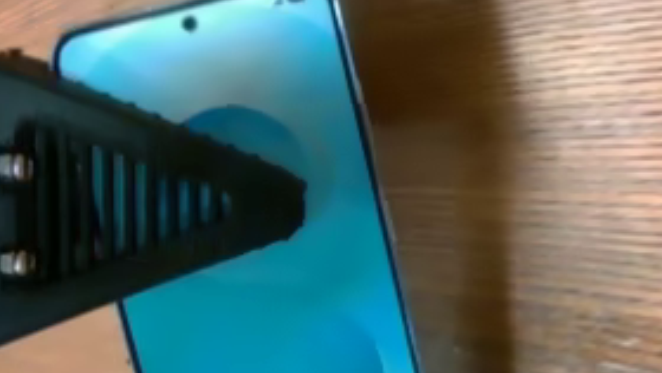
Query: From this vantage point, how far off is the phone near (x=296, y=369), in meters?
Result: About 0.187 m.
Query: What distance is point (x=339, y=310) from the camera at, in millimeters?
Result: Point (x=339, y=310) sits about 187 mm away.
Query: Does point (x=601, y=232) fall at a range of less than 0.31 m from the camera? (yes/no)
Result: Yes
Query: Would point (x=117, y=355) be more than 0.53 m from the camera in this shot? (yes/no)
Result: No
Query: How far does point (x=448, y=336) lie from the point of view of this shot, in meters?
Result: About 0.210 m.
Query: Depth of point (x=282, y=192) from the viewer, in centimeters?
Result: 17.8 cm or so.
